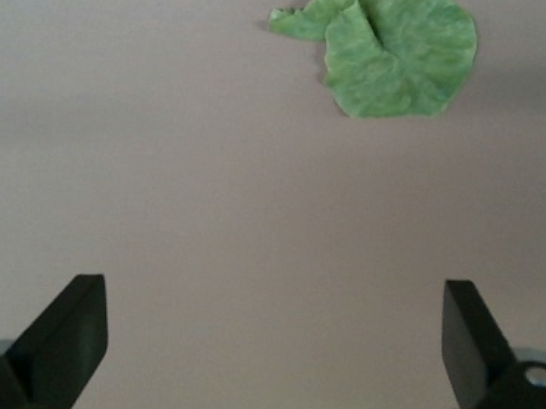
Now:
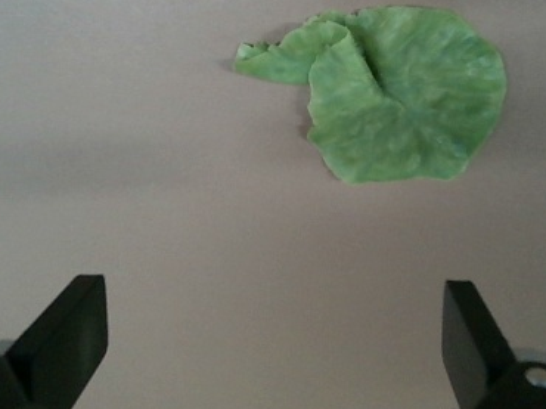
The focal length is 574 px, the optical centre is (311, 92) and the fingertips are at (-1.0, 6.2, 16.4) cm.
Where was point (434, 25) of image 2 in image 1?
out of view
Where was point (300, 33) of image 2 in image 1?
[319, 0]
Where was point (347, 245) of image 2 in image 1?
[353, 168]
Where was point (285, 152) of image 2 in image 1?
[305, 94]
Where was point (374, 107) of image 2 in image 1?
[375, 59]
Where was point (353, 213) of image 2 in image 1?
[358, 142]
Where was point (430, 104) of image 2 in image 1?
[418, 57]
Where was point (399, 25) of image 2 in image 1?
out of view
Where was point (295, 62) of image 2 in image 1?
[315, 23]
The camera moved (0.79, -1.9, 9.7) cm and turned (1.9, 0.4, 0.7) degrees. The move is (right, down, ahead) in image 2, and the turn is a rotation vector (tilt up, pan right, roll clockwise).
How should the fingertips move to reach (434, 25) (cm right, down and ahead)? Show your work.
Same point in image 1: out of view, so can't triangulate
Estimated depth ≈ 31.0 cm
Right of the camera = (x − centre x) × depth ÷ focal length = (434 − 311) × 31.0 ÷ 574 = 6.6 cm
Down from the camera = (y − centre y) × depth ÷ focal length = (25 − 92) × 31.0 ÷ 574 = -3.6 cm
Offset = (right, down, depth) − fingertips = (6.6, -3.6, 31.0) − (-1.0, 6.2, 16.4) = (7.6, -9.8, 14.6) cm
Between the fingers? no
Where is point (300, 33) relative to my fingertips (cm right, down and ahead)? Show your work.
Same point in image 1: (319, 0)
Lens distortion: small
With the camera's turn undone = (319, 0) rotated by (-1.9, -0.4, -0.7) degrees = (314, 19)
Disparity in x = 314 − 300 = 14 px
Pixels from centre = 314 − 311 = 3 px
Depth = (focal length × move right − pixels from centre × move ahead) ÷ disparity = (574 × 0.79 − 3 × 9.7) ÷ 14 = (453.46 − 29.1) ÷ 14 = 424.36 ÷ 14 = 30.3 cm
Right of the camera = (x − centre x) × depth ÷ focal length = (300 − 311) × 30.3 ÷ 574 = -0.6 cm
Down from the camera = (y − centre y) × depth ÷ focal length = (33 − 92) × 30.3 ÷ 574 = -3.1 cm
Offset = (right, down, depth) − fingertips = (-0.6, -3.1, 30.3) − (-1.0, 6.2, 16.4) = (0.4, -9.3, 13.9) cm
Between the fingers? no
